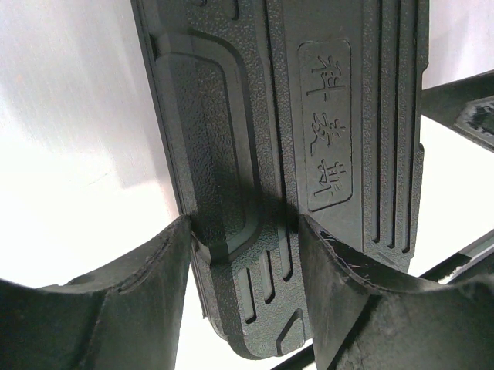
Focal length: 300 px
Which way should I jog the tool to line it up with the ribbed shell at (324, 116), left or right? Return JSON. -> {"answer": "right"}
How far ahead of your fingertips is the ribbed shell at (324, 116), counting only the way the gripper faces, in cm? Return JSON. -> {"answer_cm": 3.4}
